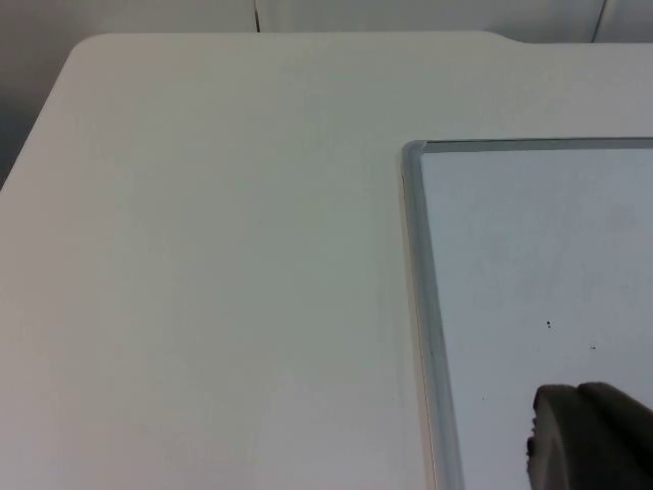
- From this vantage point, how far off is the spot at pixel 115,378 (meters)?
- 0.435 m.
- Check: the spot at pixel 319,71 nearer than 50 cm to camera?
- No.
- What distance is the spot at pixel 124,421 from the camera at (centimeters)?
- 41.3 cm.
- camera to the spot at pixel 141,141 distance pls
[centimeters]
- 60.5 cm.
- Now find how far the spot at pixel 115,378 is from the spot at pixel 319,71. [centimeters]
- 40.2 cm.
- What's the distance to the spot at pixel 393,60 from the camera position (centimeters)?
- 69.7 cm.
